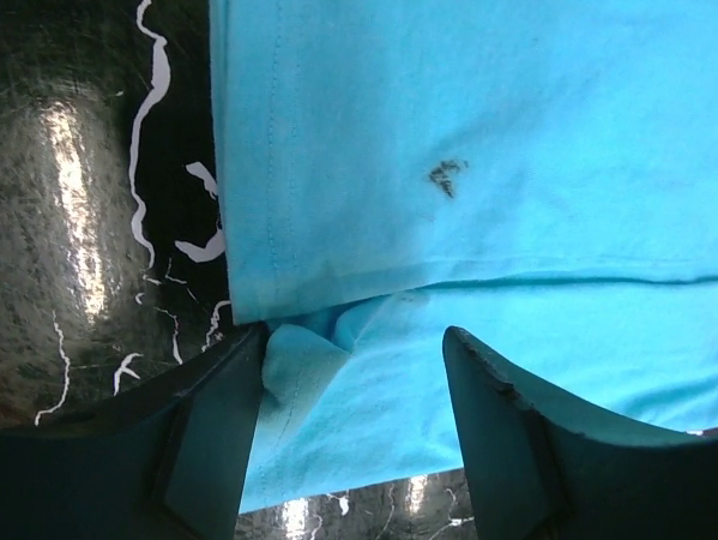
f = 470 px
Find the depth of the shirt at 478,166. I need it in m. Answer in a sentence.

The camera sees the shirt at 478,166 at a depth of 0.153 metres.

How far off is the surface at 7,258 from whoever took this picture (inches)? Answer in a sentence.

From the viewpoint of this photo, the surface at 7,258 is 4.9 inches away.

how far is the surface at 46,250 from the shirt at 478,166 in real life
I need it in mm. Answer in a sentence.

A string stretched from the shirt at 478,166 to the surface at 46,250 would measure 130 millimetres.

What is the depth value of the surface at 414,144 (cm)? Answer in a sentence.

From where the picture was taken, the surface at 414,144 is about 14.3 centimetres away.

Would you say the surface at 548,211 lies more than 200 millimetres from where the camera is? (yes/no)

No.

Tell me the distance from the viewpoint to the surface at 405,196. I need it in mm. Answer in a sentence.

The z-distance from the camera to the surface at 405,196 is 149 millimetres.

